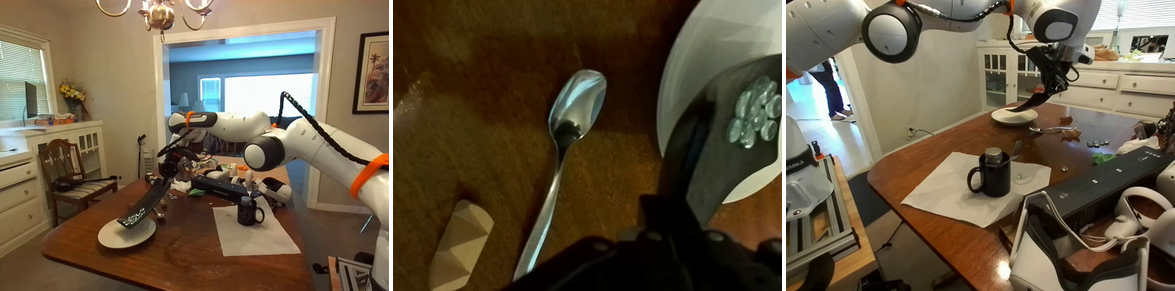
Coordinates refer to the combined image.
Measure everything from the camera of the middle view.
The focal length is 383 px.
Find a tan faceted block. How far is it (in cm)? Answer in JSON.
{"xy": [460, 249], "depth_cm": 28.0}
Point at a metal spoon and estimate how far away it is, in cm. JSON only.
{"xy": [570, 128], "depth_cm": 29.7}
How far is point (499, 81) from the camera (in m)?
0.268
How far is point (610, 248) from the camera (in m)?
0.120
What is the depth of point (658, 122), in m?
0.311
